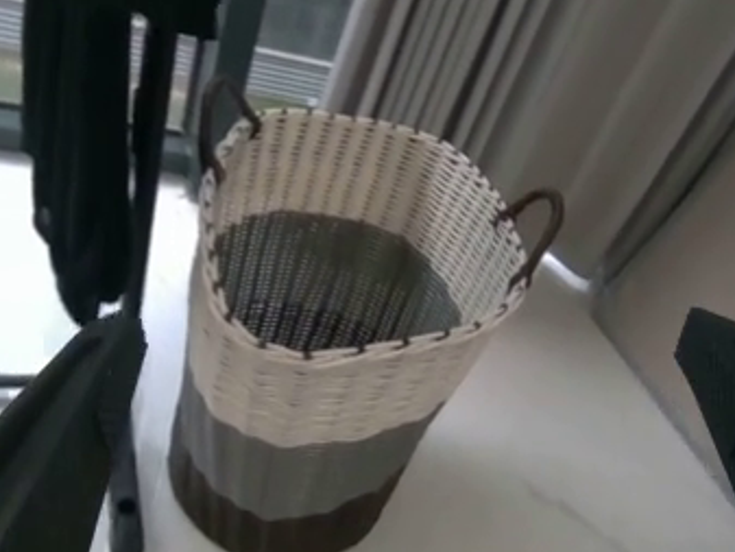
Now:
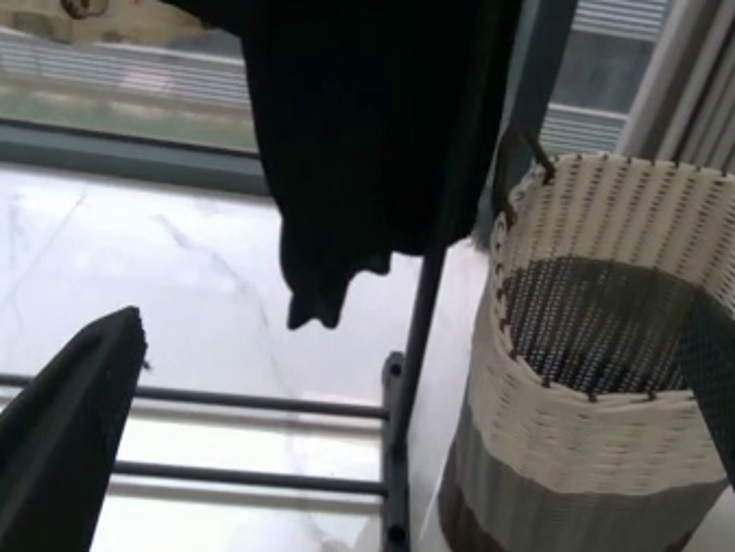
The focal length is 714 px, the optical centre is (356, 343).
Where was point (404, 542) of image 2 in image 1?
[135, 513]
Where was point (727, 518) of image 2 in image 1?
[434, 448]
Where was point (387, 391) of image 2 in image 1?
hidden
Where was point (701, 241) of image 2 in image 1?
[400, 194]
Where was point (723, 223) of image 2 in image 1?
[418, 177]
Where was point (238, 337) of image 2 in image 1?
out of view
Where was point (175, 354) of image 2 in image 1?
out of view
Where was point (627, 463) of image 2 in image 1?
[344, 413]
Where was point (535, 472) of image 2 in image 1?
[260, 430]
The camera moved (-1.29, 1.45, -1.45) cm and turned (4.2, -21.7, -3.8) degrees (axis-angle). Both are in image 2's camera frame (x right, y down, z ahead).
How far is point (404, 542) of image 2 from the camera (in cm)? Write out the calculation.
Match in image 1: (135, 513)
Lens distortion: small
With the camera's turn undone = (135, 513) rotated by (-4.2, 21.7, 3.8) degrees = (398, 555)
Shift in y = 555 - 542 = 13 px
Pixels from centre = 555 - 343 = 212 px
Depth = (focal length · move down - pixels from centre · move ahead) / shift = (714 · 1.45 - 212 · (-1.45)) / 13 = (1035.3 - (-307.4)) / 13 = 1342.7 / 13 = 103.3 cm
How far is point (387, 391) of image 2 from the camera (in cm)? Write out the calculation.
Match in image 1: hidden, so can't triangulate
Depth ≈ 131.1 cm
